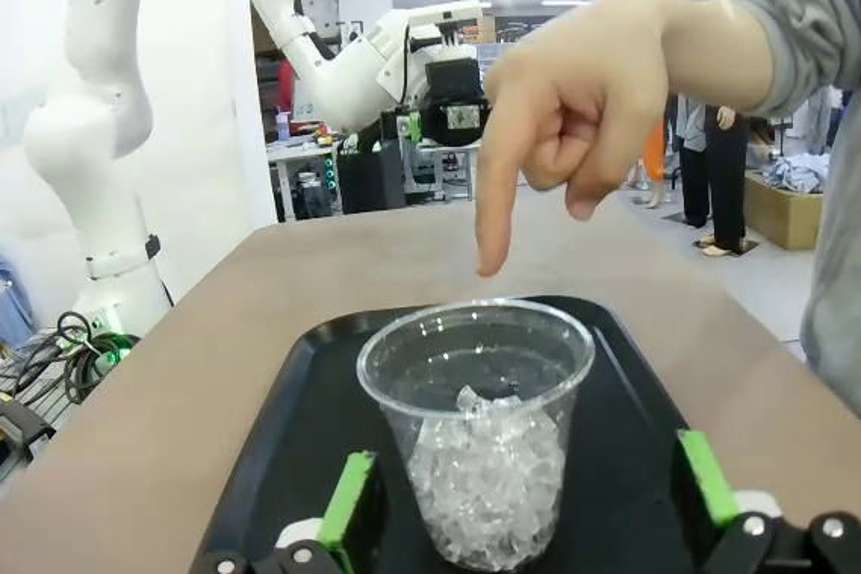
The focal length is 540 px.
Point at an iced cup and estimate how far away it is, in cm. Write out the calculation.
Location: (472, 382)
Opposite edges: (434, 542), (488, 301)
Size in the image = √((488 - 434)² + (542 - 301)²) = 247 px
True size ≈ 11.3 cm
Depth = focal length × true size / size in the image = 540 × 11.3 / 247 = 24.7 cm
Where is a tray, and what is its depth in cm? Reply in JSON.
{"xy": [616, 558], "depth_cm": 22.8}
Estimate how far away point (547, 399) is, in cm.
17.7
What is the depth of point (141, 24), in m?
1.39
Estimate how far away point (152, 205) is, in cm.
162.4
